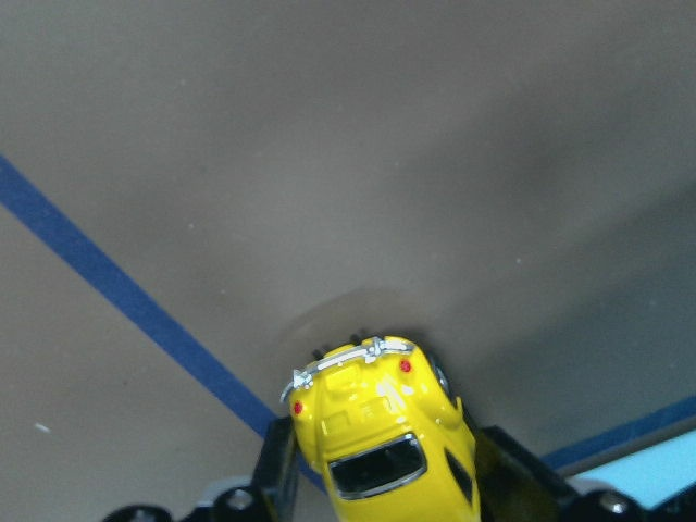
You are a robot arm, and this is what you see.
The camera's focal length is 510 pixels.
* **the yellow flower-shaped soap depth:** Can't see any yellow flower-shaped soap.
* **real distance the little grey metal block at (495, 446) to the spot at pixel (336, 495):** No little grey metal block in view.
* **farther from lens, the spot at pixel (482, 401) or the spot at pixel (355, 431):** The spot at pixel (482, 401).
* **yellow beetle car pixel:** (382, 430)
